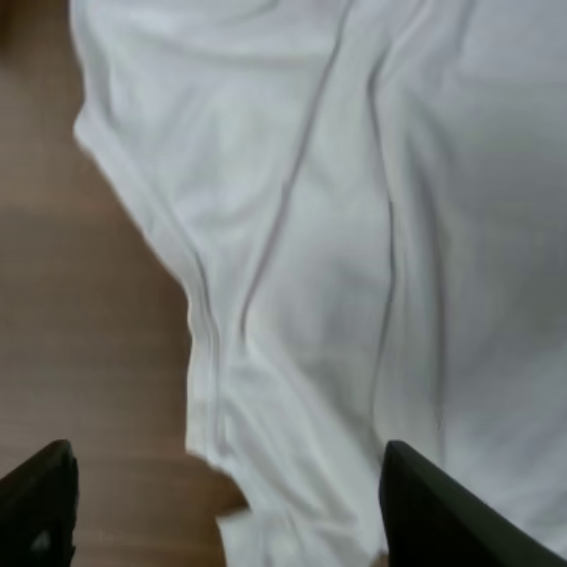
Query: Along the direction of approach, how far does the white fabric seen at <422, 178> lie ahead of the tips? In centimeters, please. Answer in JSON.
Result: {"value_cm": 20.5}
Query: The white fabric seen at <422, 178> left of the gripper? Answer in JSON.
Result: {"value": false}
